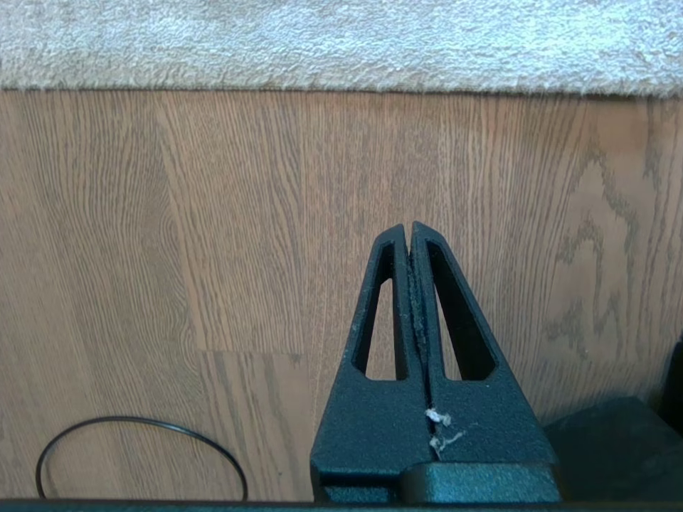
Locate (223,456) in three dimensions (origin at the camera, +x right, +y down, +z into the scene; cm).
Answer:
(-15.3, 26.1, 60.2)

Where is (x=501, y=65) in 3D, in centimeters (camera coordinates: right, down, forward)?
(13.2, -15.7, 37.5)

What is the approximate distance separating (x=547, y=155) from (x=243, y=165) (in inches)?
11.16

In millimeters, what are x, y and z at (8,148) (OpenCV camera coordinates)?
(-318, -102, 458)

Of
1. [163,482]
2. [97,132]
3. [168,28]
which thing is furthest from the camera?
[163,482]

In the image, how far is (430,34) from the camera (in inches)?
14.79

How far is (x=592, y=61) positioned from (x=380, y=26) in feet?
0.57

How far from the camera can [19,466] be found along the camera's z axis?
2.101 ft

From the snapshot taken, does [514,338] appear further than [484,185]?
Yes

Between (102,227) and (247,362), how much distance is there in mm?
210

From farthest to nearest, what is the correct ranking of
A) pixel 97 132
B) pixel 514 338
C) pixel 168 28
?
pixel 514 338 → pixel 97 132 → pixel 168 28

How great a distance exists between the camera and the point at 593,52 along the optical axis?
36.0 cm

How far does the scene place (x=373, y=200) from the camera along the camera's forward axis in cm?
44.6

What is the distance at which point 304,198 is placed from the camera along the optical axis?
451 mm

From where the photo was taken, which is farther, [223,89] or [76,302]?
[76,302]

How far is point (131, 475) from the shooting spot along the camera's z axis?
631mm

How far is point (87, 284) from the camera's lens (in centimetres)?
51.4

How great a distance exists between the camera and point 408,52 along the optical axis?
0.38 metres

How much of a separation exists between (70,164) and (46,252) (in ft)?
0.35

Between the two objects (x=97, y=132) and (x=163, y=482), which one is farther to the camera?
(x=163, y=482)

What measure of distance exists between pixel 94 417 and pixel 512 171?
576 mm

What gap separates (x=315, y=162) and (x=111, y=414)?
41.9cm

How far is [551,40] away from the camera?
36.4 cm
